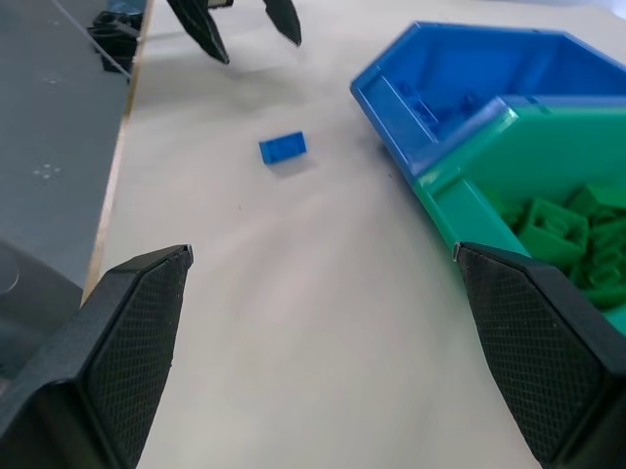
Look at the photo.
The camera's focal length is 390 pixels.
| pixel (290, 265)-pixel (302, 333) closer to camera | pixel (302, 333) |
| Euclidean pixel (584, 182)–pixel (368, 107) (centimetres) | 15.2 |
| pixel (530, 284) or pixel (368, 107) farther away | pixel (368, 107) |
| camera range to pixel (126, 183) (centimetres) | 25.0 |
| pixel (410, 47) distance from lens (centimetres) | 28.2 |
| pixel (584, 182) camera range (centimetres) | 25.2 |
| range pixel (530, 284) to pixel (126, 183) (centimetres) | 24.4 |
